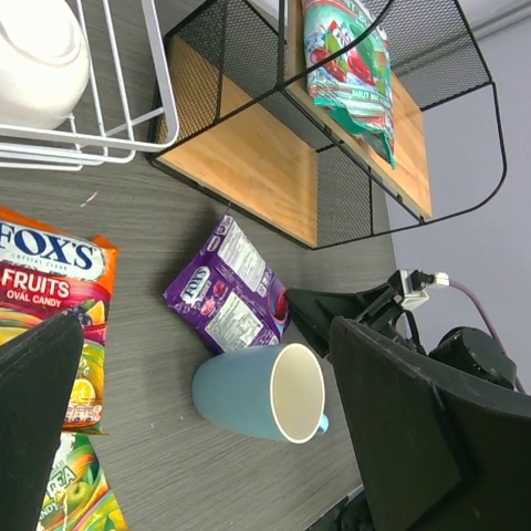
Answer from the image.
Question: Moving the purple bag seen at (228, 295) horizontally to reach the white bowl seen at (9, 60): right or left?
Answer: Left.

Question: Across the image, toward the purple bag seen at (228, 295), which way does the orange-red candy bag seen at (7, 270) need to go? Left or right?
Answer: Right.

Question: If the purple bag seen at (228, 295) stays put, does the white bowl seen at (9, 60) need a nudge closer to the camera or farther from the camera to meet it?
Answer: Farther.

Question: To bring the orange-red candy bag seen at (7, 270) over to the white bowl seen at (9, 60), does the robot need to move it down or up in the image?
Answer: Up.

